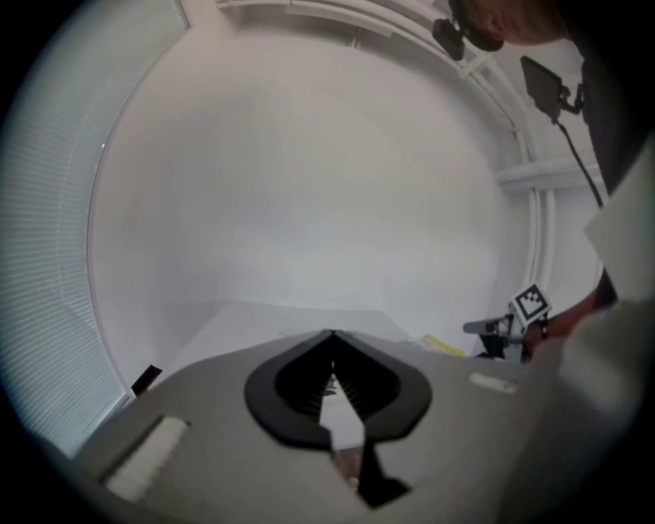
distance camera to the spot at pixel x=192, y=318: 542 millimeters.
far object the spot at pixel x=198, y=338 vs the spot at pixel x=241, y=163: The spot at pixel x=241, y=163.
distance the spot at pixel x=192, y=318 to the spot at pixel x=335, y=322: 649 millimeters.
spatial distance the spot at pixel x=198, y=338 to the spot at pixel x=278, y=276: 397 millimeters.
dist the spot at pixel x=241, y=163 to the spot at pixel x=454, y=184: 1282 millimeters.
